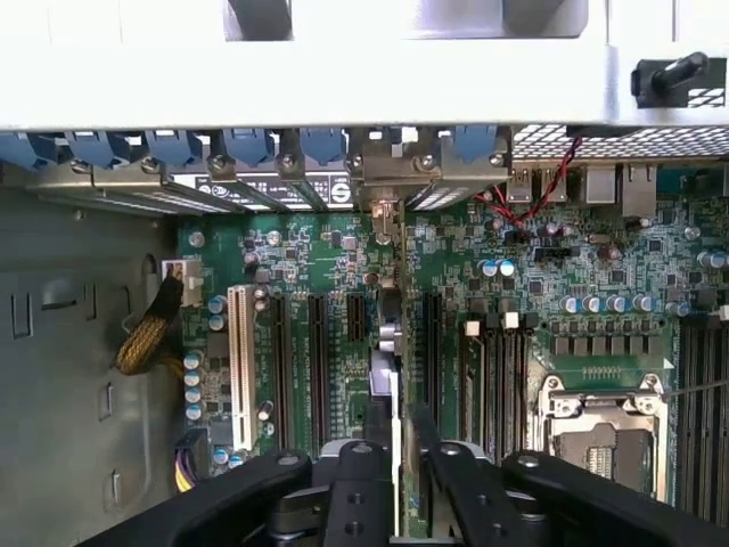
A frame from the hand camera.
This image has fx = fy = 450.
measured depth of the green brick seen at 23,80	no green brick visible
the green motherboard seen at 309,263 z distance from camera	24.1 cm
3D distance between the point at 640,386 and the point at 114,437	26.7 cm
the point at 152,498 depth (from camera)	22.1 cm
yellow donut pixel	not in the image
